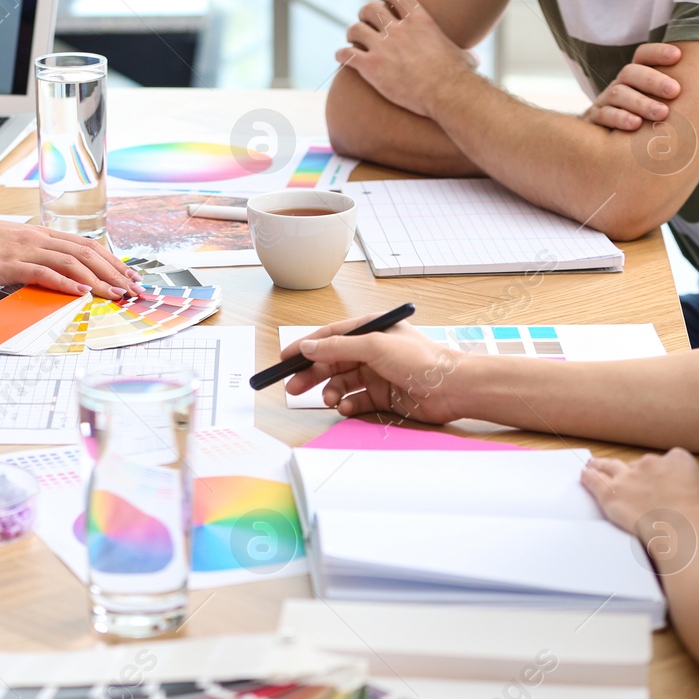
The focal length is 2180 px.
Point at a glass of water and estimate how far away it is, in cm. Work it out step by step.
Position in the image: (138, 500)
Edges: (138, 376), (138, 638)
Apparent size = 638 - 376 = 262 px
Physical size ≈ 15.8 cm
Distance from the camera = focal length · physical size / apparent size = 2180 · 15.8 / 262 = 131.5 cm
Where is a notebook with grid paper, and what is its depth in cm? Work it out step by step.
Position in the image: (471, 230)
Edges: (359, 217), (624, 256)
Apparent size = √((624 - 359)² + (256 - 217)²) = 268 px
Physical size ≈ 23.4 cm
Distance from the camera = focal length · physical size / apparent size = 2180 · 23.4 / 268 = 190.3 cm
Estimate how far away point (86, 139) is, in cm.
192.8
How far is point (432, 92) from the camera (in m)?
2.050
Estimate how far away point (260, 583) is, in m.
1.363
